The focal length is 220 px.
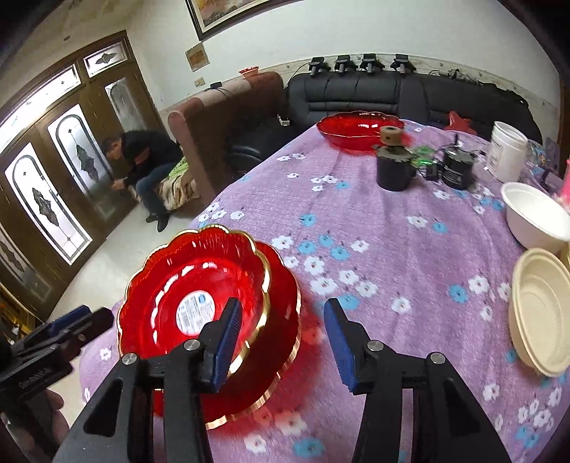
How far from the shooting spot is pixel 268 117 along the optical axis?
139.0 cm

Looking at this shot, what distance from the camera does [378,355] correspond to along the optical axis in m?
0.07

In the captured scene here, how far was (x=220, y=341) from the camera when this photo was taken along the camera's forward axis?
0.08 m

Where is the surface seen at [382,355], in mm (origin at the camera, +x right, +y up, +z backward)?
(37, -40, -66)

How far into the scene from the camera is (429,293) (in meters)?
0.17

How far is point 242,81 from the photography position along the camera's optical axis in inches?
44.82

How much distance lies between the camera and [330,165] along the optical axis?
369 mm

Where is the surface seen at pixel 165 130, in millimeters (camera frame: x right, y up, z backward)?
(-1663, 1653, -2492)

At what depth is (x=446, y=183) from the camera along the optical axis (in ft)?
0.87

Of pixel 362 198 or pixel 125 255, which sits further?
pixel 125 255

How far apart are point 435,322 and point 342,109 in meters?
1.36

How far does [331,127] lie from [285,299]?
17.37 inches

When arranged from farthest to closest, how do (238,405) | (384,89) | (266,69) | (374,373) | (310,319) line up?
(266,69)
(384,89)
(310,319)
(238,405)
(374,373)

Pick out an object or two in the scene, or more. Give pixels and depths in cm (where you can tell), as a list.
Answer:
- white tub (505, 152)
- red bowl (360, 129): 44.2 cm
- person (142, 167): 145.0 cm
- white bowl (534, 217)
- dark cup (395, 167): 26.0 cm

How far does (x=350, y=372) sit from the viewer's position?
0.06 meters

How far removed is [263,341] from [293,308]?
3.5 centimetres

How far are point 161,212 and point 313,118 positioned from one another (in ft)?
4.92

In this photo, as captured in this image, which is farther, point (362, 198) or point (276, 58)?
point (276, 58)
